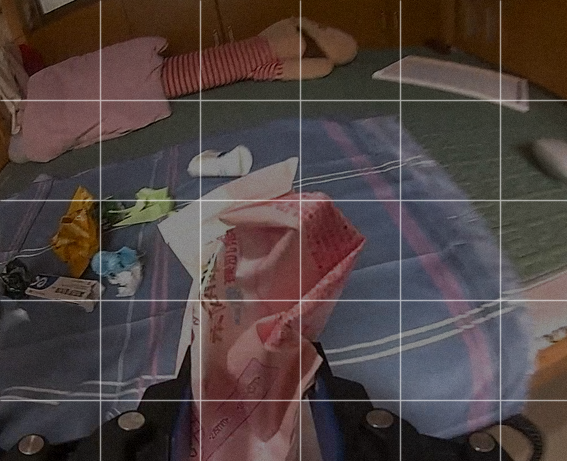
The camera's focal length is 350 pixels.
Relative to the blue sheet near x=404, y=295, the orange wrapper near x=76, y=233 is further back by 71 millimetres.
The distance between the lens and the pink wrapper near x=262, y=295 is 96 millimetres.
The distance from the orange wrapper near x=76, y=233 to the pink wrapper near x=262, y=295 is 440 millimetres.
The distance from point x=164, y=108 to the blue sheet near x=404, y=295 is 889 millimetres.
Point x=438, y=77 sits 994 millimetres from the camera.
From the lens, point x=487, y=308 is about 330 millimetres away.
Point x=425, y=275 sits 376 millimetres from the camera.
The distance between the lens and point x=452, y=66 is 1127 millimetres.
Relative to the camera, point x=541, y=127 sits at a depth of 699 millimetres.
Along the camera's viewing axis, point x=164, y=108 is 962 millimetres out.
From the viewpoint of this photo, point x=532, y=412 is 305 millimetres away.
